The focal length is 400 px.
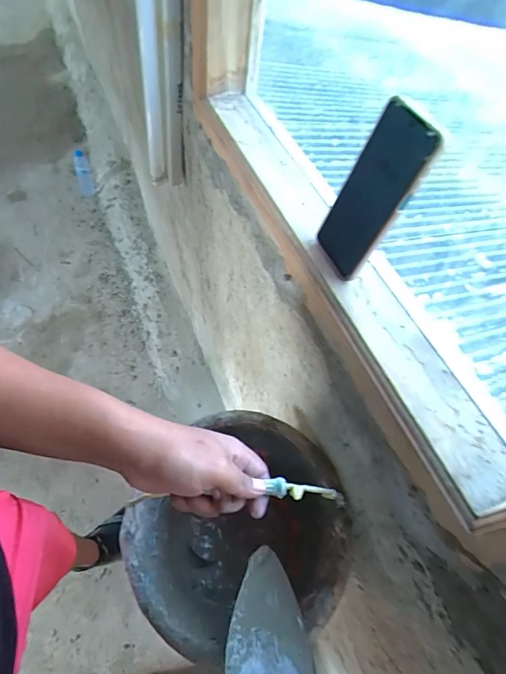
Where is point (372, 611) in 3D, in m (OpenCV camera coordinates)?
(0.176, 0.405, 0.585)

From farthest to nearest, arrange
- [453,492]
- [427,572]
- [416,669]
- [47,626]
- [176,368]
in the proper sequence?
[176,368]
[47,626]
[416,669]
[427,572]
[453,492]

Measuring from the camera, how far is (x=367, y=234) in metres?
0.409

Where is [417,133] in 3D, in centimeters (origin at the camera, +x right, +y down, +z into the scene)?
(14.0, -17.3, 33.9)

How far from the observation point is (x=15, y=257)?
1.810 metres

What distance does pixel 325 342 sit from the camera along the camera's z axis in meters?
0.468

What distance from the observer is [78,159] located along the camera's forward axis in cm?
187.4

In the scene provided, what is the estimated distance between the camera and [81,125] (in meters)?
2.341

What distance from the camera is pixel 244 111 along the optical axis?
64.3 cm

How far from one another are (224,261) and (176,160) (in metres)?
0.289

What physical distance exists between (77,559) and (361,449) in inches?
38.69

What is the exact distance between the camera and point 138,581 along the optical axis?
46.5 cm

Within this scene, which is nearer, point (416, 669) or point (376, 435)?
point (376, 435)

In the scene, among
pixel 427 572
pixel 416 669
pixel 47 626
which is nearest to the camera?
pixel 427 572

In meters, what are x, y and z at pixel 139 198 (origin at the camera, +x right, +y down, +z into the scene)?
(-0.555, -0.678, 1.952)

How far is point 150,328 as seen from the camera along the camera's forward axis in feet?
5.249

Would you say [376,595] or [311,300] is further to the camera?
[376,595]

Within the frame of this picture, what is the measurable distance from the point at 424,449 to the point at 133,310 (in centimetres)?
148.0

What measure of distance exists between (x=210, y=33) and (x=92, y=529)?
1.274 metres

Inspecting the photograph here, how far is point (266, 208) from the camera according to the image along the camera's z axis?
1.759 ft

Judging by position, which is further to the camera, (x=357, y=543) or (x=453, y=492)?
(x=357, y=543)

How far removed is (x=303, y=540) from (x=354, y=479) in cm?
14.8

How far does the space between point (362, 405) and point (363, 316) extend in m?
0.095
